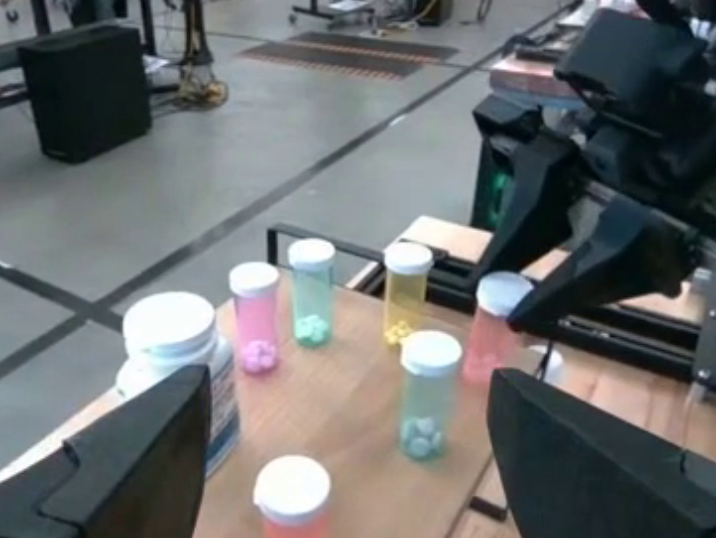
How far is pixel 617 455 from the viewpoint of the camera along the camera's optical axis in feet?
0.247

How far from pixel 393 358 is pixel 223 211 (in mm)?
2427

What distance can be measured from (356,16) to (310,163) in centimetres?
288.4

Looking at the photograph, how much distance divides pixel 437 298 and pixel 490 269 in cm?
34.3

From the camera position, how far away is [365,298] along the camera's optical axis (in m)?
0.433

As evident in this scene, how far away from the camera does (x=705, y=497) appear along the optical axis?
6.6 cm

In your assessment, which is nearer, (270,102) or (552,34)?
(552,34)

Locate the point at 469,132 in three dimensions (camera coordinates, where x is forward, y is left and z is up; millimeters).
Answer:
(3582, -594, 743)

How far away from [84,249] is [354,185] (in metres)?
1.210

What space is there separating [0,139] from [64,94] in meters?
0.720

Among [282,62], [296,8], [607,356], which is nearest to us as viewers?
[607,356]

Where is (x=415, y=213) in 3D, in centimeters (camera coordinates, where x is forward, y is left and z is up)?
(272.0, -23.2, 23.0)

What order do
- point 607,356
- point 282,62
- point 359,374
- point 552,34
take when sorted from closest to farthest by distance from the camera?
point 359,374, point 607,356, point 552,34, point 282,62

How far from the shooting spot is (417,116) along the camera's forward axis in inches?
149.75

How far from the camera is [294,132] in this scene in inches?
140.28

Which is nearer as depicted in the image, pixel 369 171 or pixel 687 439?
pixel 687 439

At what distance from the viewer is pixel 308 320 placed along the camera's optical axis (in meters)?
0.386

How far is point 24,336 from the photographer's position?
6.360ft

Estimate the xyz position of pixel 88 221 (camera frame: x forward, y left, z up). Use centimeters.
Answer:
(261.3, 113.4, 20.1)

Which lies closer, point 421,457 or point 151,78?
point 421,457

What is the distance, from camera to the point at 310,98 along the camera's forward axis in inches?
158.84

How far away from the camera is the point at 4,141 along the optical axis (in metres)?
3.337

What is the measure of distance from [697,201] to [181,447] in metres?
0.302
